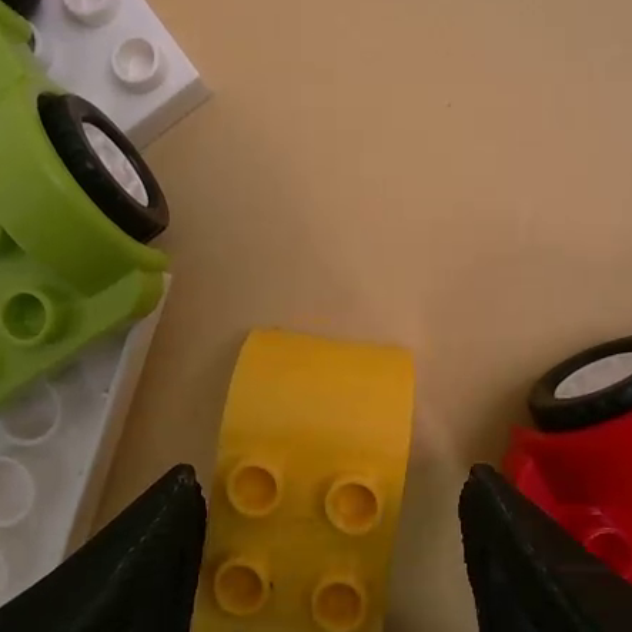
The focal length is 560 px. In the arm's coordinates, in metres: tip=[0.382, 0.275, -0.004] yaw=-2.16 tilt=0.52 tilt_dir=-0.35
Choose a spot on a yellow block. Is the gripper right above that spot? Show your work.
Yellow block: pixel (316, 432)
Where the gripper would land: (329, 497)
Gap right in the picture ≈ -0.002 m
Gap up in the picture ≈ 0.012 m
Picture right, in the arm's axes = (cos(yaw), sin(yaw)) = (cos(-2.16), sin(-2.16)) = (-0.556, -0.831)
Picture up, in the arm's axes = (-sin(yaw), cos(yaw)) = (0.831, -0.556)
Move = gap right × picture right + gap up × picture up = -0.002 × (-0.556, -0.831) + 0.012 × (0.831, -0.556) = (0.011, -0.005) m
Goal = tip + move = (0.382, 0.275) + (0.011, -0.005) = (0.393, 0.270) m
Length of the move = √(0.011² + (-0.005)²) = 0.012 m
Lined up (within 0.02 m)? 0.012 < 0.02, so yes
